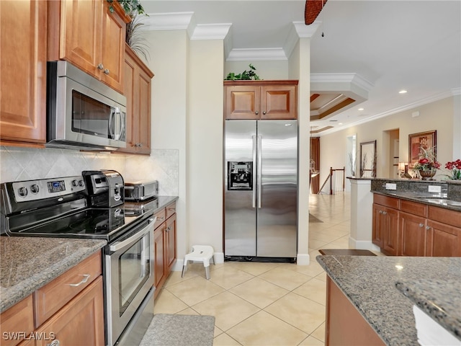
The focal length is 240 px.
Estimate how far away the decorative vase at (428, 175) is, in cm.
313.7
